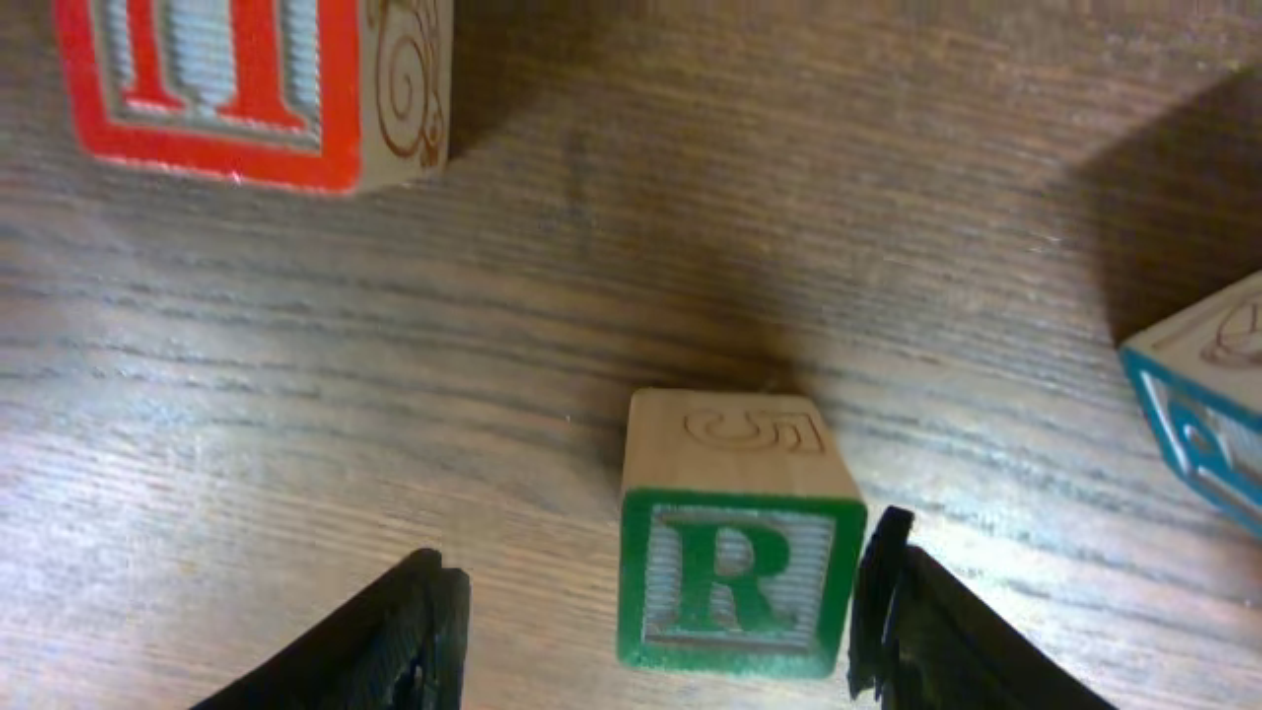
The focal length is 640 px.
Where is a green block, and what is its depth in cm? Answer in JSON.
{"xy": [738, 561], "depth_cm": 8.1}
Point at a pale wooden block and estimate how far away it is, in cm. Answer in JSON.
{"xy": [742, 503], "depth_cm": 7.8}
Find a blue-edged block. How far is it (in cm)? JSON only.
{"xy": [1193, 357], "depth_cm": 8.7}
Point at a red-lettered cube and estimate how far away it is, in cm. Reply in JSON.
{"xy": [279, 91], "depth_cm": 6.3}
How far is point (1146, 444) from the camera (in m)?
0.106
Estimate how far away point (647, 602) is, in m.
0.084
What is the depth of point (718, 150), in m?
0.093
